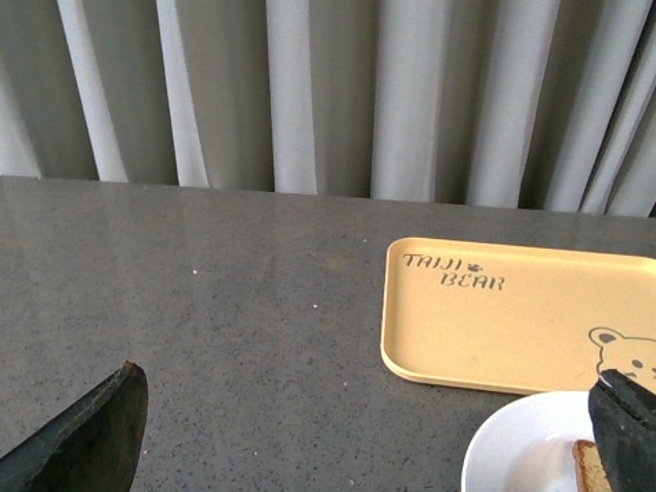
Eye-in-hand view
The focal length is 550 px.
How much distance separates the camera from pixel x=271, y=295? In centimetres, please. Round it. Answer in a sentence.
That's 55 cm.
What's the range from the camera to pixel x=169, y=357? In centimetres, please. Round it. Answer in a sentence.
I'd say 46 cm.
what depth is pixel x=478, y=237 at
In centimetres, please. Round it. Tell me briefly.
Looks like 66 cm.
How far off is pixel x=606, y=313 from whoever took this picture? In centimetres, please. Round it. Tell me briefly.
About 53 cm from the camera.
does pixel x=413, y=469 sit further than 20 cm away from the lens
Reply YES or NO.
YES
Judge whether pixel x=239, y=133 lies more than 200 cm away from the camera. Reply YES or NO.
NO
